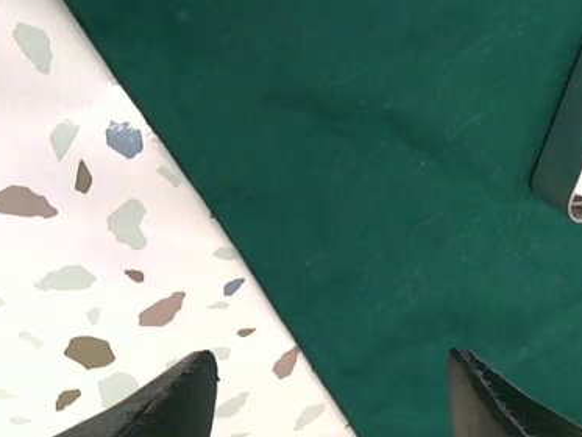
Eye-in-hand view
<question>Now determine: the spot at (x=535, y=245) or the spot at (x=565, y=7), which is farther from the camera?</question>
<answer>the spot at (x=535, y=245)</answer>
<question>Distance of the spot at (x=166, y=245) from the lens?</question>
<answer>25.4 cm</answer>
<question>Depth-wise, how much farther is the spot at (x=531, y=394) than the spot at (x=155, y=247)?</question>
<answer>14.6 cm</answer>
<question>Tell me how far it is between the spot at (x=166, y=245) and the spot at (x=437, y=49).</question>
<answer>13.8 cm</answer>
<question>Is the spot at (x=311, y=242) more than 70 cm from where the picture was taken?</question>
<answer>no</answer>
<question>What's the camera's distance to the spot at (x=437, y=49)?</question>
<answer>25.1 cm</answer>
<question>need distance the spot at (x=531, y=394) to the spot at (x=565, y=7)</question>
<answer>25.9 cm</answer>
